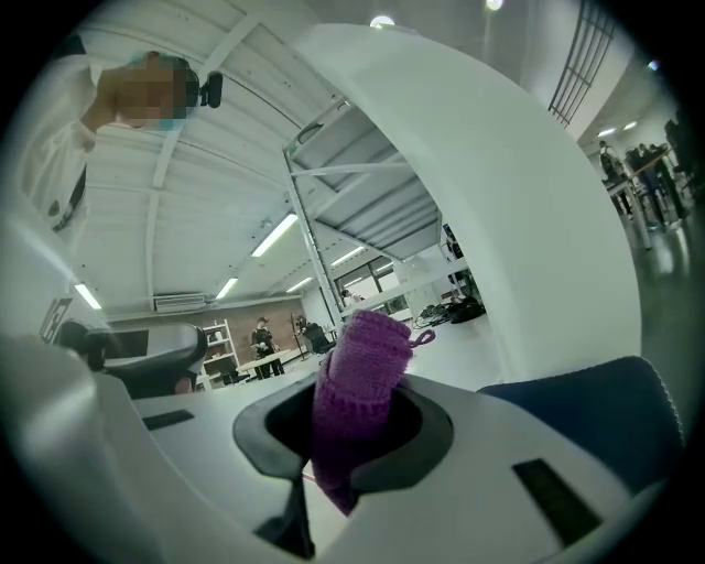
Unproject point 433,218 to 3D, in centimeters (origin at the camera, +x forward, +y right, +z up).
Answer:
(112.6, 62.0, 49.3)

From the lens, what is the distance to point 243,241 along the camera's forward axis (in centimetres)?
266.4

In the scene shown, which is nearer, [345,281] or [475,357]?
[475,357]

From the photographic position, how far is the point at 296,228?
2987 mm

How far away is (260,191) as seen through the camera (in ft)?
6.105

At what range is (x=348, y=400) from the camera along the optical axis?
0.064m

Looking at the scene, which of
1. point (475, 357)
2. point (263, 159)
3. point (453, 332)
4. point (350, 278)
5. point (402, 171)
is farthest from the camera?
point (350, 278)

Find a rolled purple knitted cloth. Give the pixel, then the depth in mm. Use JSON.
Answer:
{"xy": [358, 379], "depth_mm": 68}

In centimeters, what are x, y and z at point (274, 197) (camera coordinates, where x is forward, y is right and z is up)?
(207.6, -105.8, 122.0)

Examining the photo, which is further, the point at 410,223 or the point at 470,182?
the point at 410,223

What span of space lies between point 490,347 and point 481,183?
27.40 inches

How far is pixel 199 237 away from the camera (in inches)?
79.64

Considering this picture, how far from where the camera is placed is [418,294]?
3.748m

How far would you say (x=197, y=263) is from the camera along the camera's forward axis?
2.530m

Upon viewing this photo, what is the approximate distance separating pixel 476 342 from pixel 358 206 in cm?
84.5

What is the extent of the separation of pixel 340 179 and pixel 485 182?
40.47 inches

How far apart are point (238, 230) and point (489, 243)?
305.2 cm

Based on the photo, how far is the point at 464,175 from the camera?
180mm
